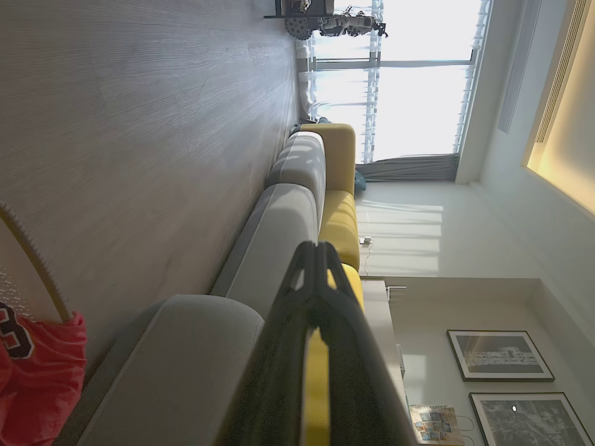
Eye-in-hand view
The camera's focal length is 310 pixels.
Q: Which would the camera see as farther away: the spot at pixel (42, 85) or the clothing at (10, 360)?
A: I'd go with the spot at pixel (42, 85).
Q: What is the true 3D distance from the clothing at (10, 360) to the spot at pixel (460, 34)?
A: approx 172.9 inches
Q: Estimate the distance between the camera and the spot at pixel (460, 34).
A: Approximately 130.0 inches.
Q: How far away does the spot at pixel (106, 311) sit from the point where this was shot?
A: It's about 26.8 inches away.
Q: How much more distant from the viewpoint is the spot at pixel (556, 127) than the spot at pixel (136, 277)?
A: by 83.5 inches
